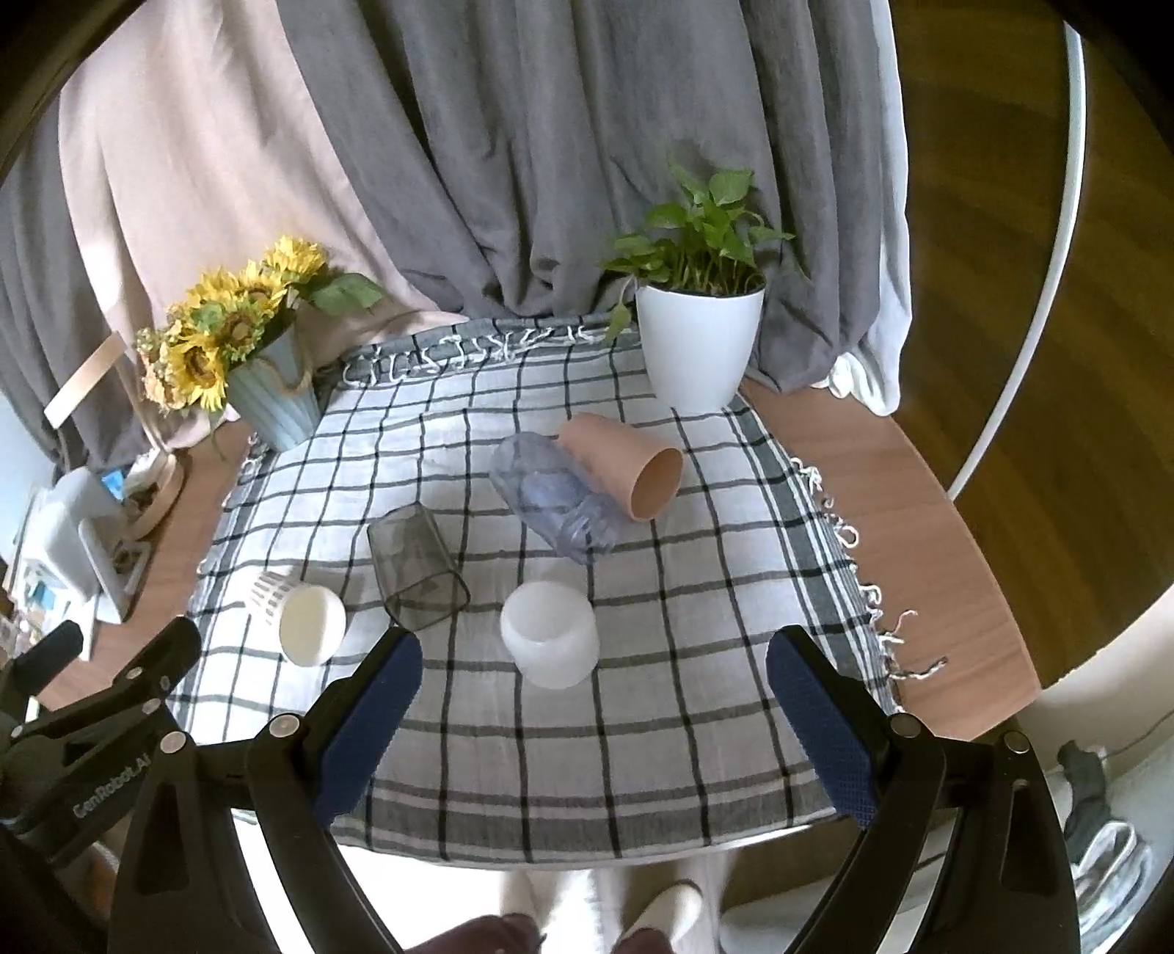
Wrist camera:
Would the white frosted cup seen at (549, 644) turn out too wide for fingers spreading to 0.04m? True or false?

True

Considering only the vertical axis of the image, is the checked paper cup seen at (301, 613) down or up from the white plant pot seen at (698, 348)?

Down

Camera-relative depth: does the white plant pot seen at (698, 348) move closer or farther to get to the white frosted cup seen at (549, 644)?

Closer

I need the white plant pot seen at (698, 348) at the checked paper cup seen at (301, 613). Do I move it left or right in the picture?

Left

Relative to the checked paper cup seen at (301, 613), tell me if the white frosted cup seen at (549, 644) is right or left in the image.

Right

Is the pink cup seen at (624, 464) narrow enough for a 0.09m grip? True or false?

True

